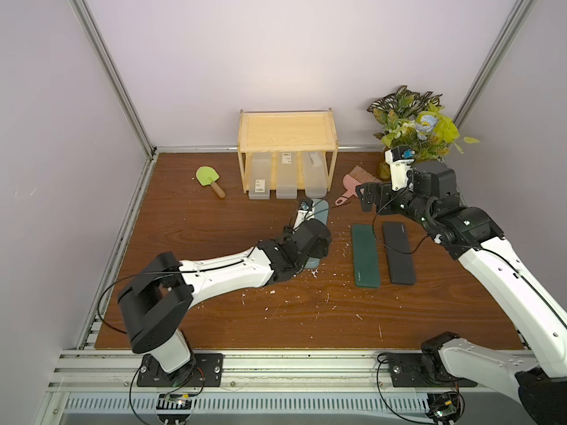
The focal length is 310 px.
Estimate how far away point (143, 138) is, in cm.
119.2
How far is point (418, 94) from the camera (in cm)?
102.5
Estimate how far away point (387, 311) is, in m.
0.841
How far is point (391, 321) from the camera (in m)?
0.822
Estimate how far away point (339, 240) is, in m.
0.976
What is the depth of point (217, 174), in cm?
114.8
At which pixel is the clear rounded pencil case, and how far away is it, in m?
(314, 163), 1.146 m
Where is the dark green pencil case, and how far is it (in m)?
(366, 261), 0.903 m
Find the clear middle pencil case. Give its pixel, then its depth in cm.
(286, 163), 113.4 cm
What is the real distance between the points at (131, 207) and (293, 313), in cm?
69.8
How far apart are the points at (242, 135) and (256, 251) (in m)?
0.485
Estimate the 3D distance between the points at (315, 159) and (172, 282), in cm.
77.0
